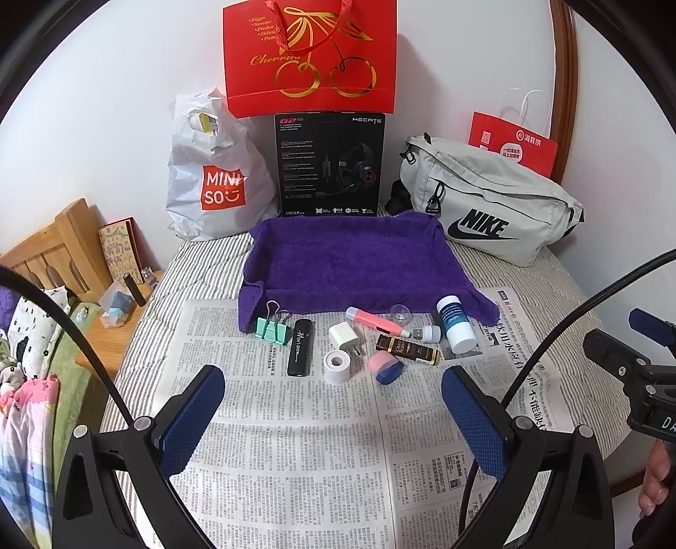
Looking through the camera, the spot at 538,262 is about 0.461 m away.
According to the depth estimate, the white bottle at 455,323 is 0.303 m from the camera.
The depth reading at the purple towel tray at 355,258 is 0.441 m.
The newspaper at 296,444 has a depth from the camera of 0.226 m.
